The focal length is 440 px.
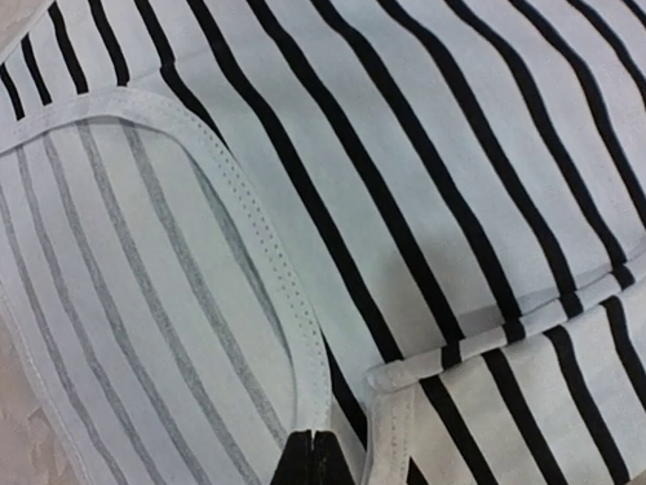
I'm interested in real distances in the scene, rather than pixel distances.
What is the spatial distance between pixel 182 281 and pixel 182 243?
0.040 ft

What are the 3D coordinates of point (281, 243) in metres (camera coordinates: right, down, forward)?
(-0.013, 0.000, 0.131)

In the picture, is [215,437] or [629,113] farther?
[215,437]

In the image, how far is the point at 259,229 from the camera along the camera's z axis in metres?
0.132

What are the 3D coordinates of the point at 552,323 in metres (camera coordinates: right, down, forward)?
(0.067, 0.024, 0.115)

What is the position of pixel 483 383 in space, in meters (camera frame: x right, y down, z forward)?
(0.047, 0.042, 0.120)

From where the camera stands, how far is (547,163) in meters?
0.118

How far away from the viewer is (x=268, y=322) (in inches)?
5.24

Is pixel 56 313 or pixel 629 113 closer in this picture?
pixel 629 113

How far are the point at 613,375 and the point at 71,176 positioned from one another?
200 millimetres

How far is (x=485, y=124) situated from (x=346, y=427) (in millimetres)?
100

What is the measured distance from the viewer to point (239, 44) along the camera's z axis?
0.134 m

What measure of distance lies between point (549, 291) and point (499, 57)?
0.072 meters

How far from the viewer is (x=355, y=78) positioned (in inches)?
5.01

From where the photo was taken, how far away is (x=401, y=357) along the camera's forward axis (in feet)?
0.413

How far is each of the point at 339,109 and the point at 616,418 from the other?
13.3 centimetres

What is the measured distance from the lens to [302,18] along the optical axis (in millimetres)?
130

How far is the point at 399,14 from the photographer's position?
12.5 centimetres

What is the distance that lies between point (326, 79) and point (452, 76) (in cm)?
3.9

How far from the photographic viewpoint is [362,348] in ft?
0.419
